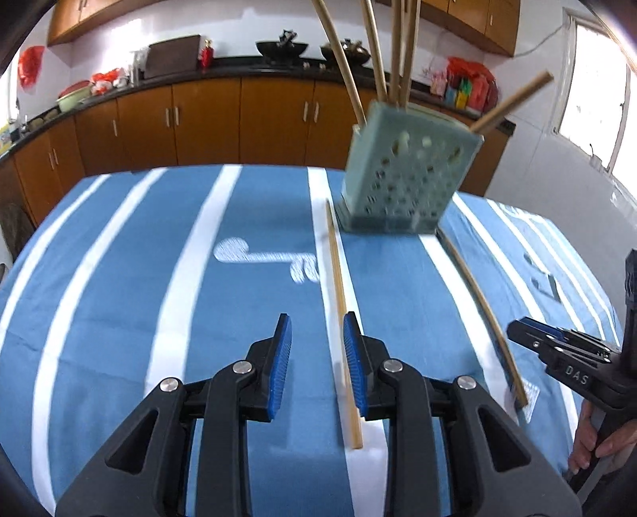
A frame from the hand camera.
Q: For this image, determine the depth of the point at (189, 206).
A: 0.263 metres.
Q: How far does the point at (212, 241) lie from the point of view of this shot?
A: 0.228 metres.
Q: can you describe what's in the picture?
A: a robot gripper with blue-tipped jaws faces a table with a blue and white striped cover, where a perforated basket holds several wooden sticks and two more sticks lie on the cloth, with wooden cabinets behind and a hand holding another gripper on the right.
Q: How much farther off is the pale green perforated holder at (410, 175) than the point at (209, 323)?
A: 0.058 metres.
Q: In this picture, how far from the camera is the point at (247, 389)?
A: 0.069 metres.
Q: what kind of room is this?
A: a kitchen
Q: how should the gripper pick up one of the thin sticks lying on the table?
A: close the jaws gently across its narrow width near the middle, then lift it straight up.
